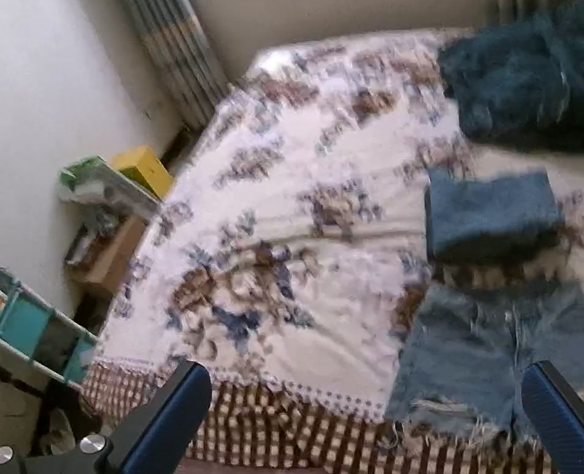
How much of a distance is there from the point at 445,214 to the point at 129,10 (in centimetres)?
218.6

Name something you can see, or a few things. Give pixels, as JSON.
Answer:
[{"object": "teal shelf cart", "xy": [26, 321]}]

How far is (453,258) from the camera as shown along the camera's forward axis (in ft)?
2.38

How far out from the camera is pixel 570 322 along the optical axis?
557 mm

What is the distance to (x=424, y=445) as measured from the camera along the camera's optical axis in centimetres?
53.8

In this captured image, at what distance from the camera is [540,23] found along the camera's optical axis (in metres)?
0.93

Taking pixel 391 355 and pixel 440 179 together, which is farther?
pixel 440 179

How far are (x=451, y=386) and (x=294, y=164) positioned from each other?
774 millimetres

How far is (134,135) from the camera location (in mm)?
2085

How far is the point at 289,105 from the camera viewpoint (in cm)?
136.3

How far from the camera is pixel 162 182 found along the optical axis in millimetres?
1959

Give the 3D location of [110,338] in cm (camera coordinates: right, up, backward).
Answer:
(-54.7, -28.5, -99.3)

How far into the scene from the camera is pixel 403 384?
0.62 meters

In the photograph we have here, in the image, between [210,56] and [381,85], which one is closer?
[381,85]

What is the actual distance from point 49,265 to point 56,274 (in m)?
0.06

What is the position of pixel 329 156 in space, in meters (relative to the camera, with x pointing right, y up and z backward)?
(0.107, 0.237, -1.087)

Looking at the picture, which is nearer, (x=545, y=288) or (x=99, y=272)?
(x=545, y=288)

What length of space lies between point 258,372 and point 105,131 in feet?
5.73
